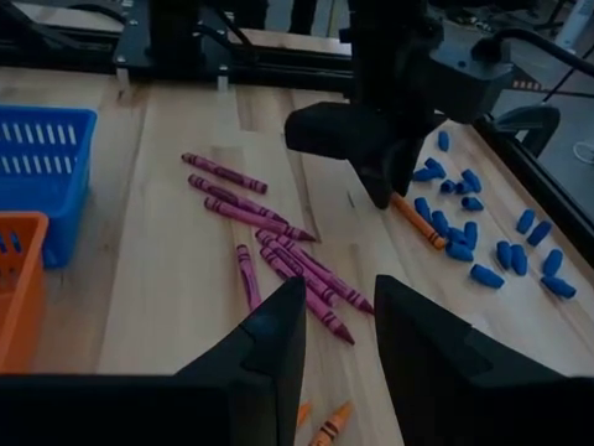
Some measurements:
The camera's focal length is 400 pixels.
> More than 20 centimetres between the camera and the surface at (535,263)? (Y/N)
Y
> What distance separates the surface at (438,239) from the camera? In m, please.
0.329 metres
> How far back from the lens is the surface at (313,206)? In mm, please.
345 millimetres
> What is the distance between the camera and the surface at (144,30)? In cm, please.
47.8 centimetres
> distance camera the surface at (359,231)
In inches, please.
13.1 inches
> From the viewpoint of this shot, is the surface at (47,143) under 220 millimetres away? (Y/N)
N
